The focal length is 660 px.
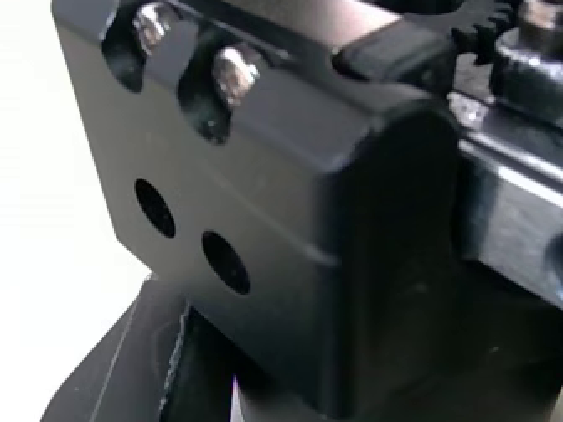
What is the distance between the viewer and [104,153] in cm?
6.3

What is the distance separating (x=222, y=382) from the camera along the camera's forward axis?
78mm

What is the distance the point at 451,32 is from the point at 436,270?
2.1cm

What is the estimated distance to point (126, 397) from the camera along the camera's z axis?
0.207ft

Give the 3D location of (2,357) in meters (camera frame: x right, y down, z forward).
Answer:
(-0.044, 0.023, 0.107)

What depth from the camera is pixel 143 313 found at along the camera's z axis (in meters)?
0.072

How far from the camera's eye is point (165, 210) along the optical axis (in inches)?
2.43

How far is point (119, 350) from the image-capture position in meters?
0.068

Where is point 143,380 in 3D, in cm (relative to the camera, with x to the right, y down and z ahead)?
(-1.3, 1.6, 6.5)

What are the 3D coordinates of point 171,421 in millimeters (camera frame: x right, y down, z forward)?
(-10, 19, 62)

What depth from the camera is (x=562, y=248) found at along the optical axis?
4.7 centimetres

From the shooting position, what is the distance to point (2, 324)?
0.369ft

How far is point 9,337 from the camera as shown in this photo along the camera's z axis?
110 millimetres
